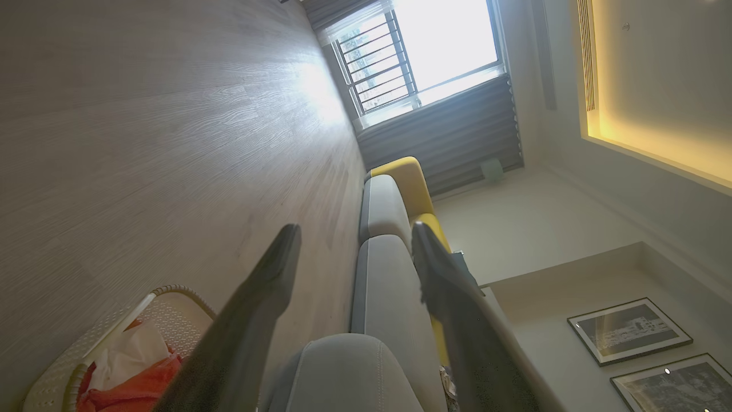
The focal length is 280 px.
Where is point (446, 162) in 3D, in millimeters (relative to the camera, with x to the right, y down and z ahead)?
(1085, -461, 3686)

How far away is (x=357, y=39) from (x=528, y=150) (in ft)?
8.090

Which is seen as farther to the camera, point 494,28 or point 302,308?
point 494,28

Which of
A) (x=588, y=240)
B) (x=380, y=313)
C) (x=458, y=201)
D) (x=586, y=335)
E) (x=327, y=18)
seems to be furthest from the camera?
(x=458, y=201)

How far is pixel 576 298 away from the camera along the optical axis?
218.6 centimetres

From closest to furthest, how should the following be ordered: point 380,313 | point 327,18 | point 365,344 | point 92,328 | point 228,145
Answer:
point 92,328 → point 365,344 → point 228,145 → point 380,313 → point 327,18

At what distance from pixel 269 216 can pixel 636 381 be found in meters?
2.329

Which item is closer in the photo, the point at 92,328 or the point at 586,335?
the point at 92,328

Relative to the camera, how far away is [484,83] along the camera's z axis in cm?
327.9

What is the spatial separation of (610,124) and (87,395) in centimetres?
343.0

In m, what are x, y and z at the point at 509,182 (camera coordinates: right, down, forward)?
(1.826, -0.188, 3.500)

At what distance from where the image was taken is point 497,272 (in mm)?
2389

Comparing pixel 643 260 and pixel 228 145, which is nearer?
pixel 228 145

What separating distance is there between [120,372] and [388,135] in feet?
11.152

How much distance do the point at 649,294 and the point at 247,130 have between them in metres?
2.905

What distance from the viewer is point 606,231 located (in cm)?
232.9

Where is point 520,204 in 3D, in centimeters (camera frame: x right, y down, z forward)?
(171.4, 8.0, 305.3)

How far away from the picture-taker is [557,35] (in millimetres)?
2487

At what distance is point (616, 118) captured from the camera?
234.1cm

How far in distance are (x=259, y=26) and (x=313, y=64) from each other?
3.362 feet

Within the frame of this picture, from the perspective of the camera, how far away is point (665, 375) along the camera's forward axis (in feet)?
5.065

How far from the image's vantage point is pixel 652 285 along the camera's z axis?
80.44 inches

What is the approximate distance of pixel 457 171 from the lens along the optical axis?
373.0 cm
